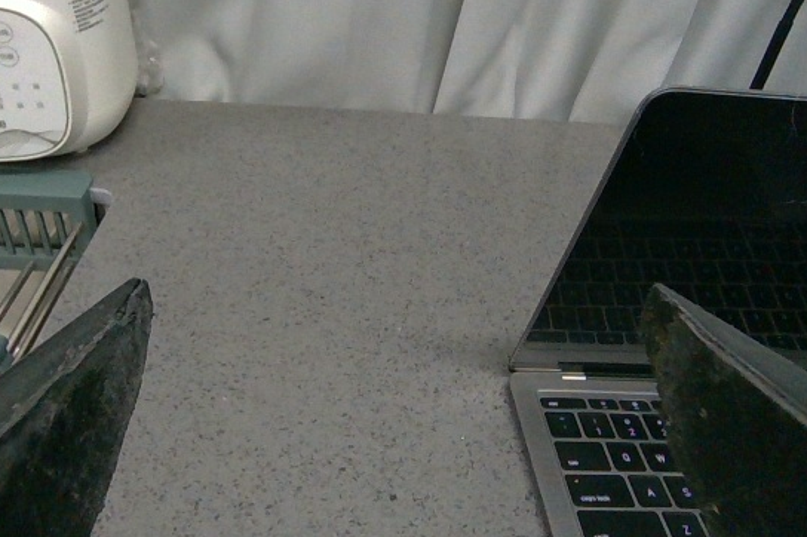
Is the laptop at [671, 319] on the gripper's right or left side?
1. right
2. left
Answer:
1
